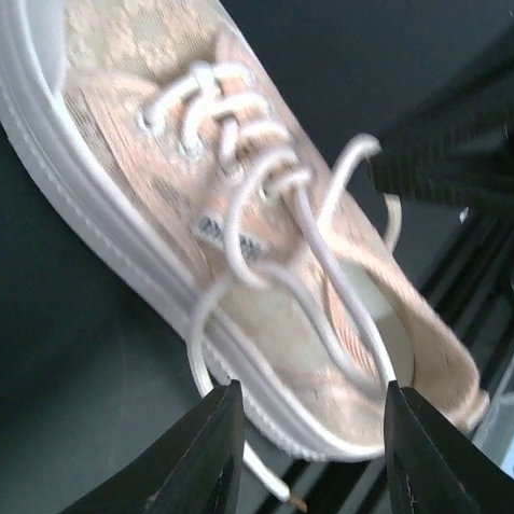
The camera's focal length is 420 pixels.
Compared with the right side of the image, does the left side show less or more of the sole at <50, 148>? Return JSON.
Answer:
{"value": "more"}
Suppose the brown-tipped aglet at <294, 500> gets packed so it sits right over the shoe at <143, 115>. In the photo, does the brown-tipped aglet at <294, 500> move left or right? Return JSON.
Answer:
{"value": "left"}
If I drag the brown-tipped aglet at <294, 500> straight away from the sole at <50, 148>, which way does it move in the image, right or left? Return JSON.
Answer:
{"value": "right"}
Sorting the sole at <50, 148> and the brown-tipped aglet at <294, 500> by pixel row counted from the top, largest first, which ends up first in the list: the brown-tipped aglet at <294, 500> or the sole at <50, 148>? Return JSON.
Answer:
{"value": "the brown-tipped aglet"}
